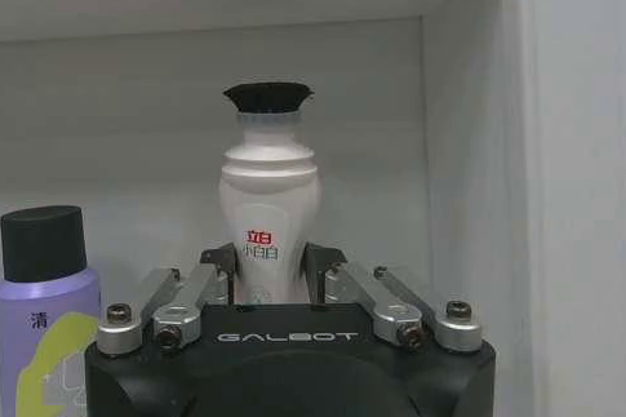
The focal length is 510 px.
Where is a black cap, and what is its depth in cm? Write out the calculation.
Location: (43, 239)
Edge pixels: (2, 248), (83, 240)
Span in pixels = √((83 − 2)² + (248 − 240)²) = 81 px
Physical span ≈ 3.2 cm
Depth = focal length × physical span / span in pixels = 510 × 3.2 / 81 = 20.1 cm
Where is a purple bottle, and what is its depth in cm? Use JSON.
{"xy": [45, 301], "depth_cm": 20.4}
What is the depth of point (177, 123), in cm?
27.3
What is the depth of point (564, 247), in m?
0.160
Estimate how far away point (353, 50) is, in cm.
26.9
